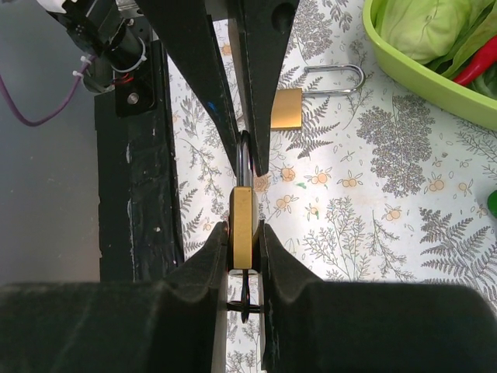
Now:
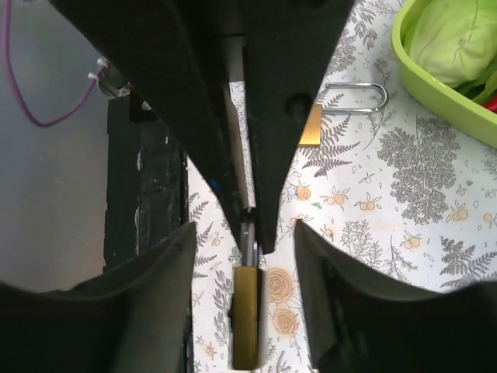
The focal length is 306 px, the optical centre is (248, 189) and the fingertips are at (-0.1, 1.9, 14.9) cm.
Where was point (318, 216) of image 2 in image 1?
[303, 195]
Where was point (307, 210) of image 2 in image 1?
[292, 191]
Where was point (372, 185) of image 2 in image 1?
[353, 162]
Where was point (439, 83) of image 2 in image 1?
[410, 60]
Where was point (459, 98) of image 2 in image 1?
[429, 73]
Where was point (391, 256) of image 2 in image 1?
[374, 229]
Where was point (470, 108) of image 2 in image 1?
[441, 82]
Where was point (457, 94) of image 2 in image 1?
[427, 70]
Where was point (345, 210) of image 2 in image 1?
[328, 188]
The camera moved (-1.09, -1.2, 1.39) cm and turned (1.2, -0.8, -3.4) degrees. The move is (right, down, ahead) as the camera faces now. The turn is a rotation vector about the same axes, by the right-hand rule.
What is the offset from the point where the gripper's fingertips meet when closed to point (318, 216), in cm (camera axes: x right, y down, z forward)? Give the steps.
Match in image 1: (303, 195)
Lens distortion: small
Corrected for the turn = (303, 195) rotated by (-1.2, 0.8, 3.4) degrees = (307, 205)
Shift in x = 307 - 318 = -11 px
Pixels from centre = 307 - 248 = 59 px
Depth = (focal length * move right - pixels from centre * move ahead) / shift = (306 * (-1.09) - 59 * 1.39) / (-11) = (-333.54 - 82.01) / (-11) = -415.55 / (-11) = 37.8 cm
Right of the camera = (x - centre x) * depth / focal length = (318 - 248) * 37.8 / 306 = 8.6 cm
Down from the camera = (y - centre y) * depth / focal length = (216 - 189) * 37.8 / 306 = 3.3 cm
Offset = (right, down, depth) - fingertips = (8.6, 3.3, 37.8) - (-0.1, 1.9, 14.9) = (8.7, 1.4, 22.9) cm
Is that point where the fingertips would close? no
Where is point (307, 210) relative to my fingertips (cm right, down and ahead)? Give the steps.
Match in image 1: (292, 191)
Lens distortion: small
Corrected for the turn = (292, 191) rotated by (-1.2, 0.8, 3.4) degrees = (296, 200)
Shift in x = 296 - 307 = -11 px
Pixels from centre = 296 - 248 = 48 px
Depth = (focal length * move right - pixels from centre * move ahead) / shift = (306 * (-1.09) - 48 * 1.39) / (-11) = (-333.54 - 66.72) / (-11) = -400.26 / (-11) = 36.4 cm
Right of the camera = (x - centre x) * depth / focal length = (307 - 248) * 36.4 / 306 = 7.0 cm
Down from the camera = (y - centre y) * depth / focal length = (210 - 189) * 36.4 / 306 = 2.5 cm
Offset = (right, down, depth) - fingertips = (7.0, 2.5, 36.4) - (-0.1, 1.9, 14.9) = (7.1, 0.6, 21.5) cm
Is that point where the fingertips would close? no
